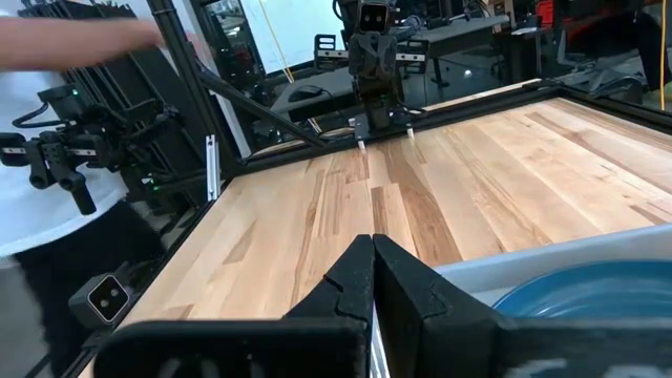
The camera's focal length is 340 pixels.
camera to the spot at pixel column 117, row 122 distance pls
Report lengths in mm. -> 766 millimeters.
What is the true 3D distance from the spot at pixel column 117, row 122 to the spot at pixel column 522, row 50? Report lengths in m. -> They're about 2.999 meters apart.
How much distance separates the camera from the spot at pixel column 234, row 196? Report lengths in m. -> I'd estimate 0.690 meters.
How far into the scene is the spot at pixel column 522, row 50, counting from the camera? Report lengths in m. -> Estimated at 2.772 meters.
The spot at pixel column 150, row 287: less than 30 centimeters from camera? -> No
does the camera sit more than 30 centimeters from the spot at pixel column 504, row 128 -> Yes
